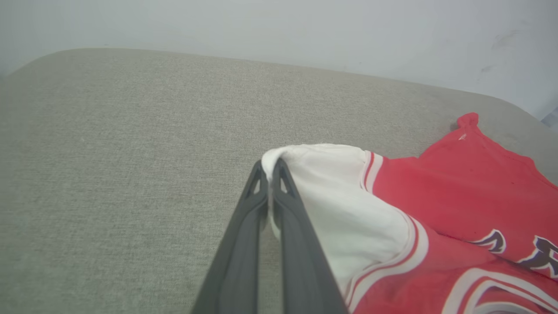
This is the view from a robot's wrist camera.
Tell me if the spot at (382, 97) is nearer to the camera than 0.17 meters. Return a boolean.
False
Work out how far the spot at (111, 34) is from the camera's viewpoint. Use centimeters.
I'd estimate 50.3 centimeters.
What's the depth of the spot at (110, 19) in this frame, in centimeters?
Around 48.2 centimeters.
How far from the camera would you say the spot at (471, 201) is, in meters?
Close to 0.221 meters.
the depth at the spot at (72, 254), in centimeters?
Somewhere near 14.2 centimeters.
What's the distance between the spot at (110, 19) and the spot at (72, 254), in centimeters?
Looks like 57.1 centimeters.
